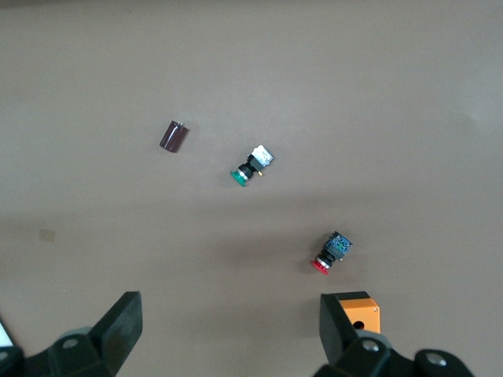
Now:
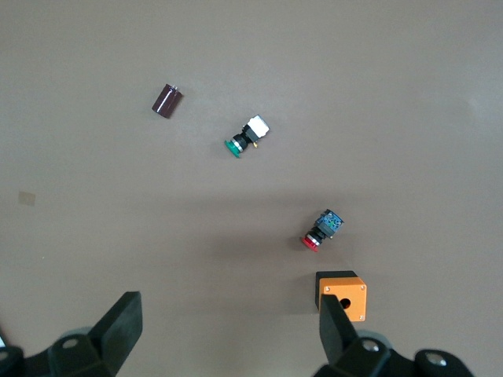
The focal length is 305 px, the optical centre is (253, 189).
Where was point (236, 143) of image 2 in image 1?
[241, 173]
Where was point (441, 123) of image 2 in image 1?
[444, 140]
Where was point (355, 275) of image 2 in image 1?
[367, 296]
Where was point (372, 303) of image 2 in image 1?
[387, 323]
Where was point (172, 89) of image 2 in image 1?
[177, 126]
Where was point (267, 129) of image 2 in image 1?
[271, 157]
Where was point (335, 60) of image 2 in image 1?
[333, 87]
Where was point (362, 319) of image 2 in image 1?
hidden
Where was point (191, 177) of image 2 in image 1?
[200, 207]
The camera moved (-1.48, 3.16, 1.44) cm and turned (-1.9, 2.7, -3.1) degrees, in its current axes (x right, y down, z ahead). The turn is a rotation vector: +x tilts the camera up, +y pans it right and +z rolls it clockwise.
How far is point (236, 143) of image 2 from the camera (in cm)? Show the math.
Same point in image 1: (241, 173)
Lens distortion: small
Without the rotation = (241, 173) rotated by (1.9, -2.7, 3.1) degrees = (228, 162)
Parallax in y = 162 − 143 = 19 px
Pixels from centre = 162 − 189 = -27 px
Depth = (focal length × move down − pixels from centre × move ahead) / parallax = (305 × 3.16 − (-27) × 1.44) / 19 = (963.8 − (-38.88)) / 19 = 1002.68 / 19 = 52.8 cm
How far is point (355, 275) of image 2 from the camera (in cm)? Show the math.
Same point in image 1: (367, 296)
Lens distortion: small
Without the rotation = (367, 296) rotated by (1.9, -2.7, 3.1) degrees = (344, 289)
Parallax in y = 289 − 275 = 14 px
Pixels from centre = 289 − 189 = 100 px
Depth = (focal length × move down − pixels from centre × move ahead) / parallax = (305 × 3.16 − 100 × 1.44) / 14 = (963.8 − 144) / 14 = 819.8 / 14 = 58.6 cm
